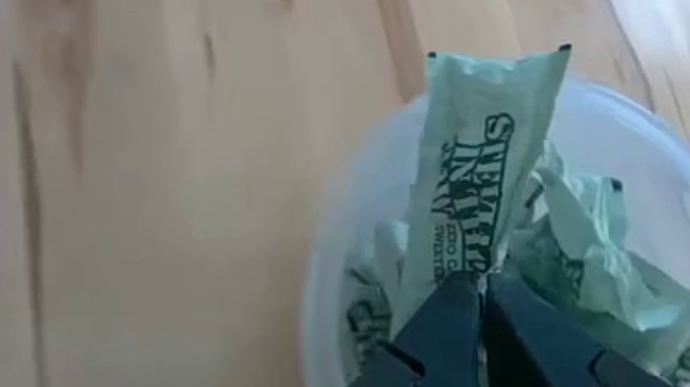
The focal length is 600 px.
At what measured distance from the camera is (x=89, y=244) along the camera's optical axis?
0.184 metres

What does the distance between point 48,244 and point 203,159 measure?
0.049 meters

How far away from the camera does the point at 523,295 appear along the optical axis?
91mm

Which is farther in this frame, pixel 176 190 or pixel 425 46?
pixel 425 46

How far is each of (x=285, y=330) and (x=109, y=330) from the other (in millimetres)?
48

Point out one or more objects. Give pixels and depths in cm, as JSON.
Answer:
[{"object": "held sachet", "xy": [487, 201], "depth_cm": 10.6}]

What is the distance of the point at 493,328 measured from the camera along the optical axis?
89 mm

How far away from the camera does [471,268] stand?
0.105m

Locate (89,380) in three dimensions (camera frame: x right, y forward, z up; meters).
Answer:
(-0.068, 0.172, -0.051)

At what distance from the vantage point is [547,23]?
244 mm

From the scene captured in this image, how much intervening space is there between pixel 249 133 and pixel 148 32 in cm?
4.7

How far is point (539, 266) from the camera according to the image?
0.120 metres

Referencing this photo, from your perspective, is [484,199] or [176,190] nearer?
[484,199]

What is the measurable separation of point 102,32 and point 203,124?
44 millimetres

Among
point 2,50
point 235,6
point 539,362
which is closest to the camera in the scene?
point 539,362

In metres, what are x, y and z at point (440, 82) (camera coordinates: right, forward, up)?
(0.018, 0.114, 0.021)

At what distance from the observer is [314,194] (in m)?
0.201

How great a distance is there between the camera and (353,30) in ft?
0.736
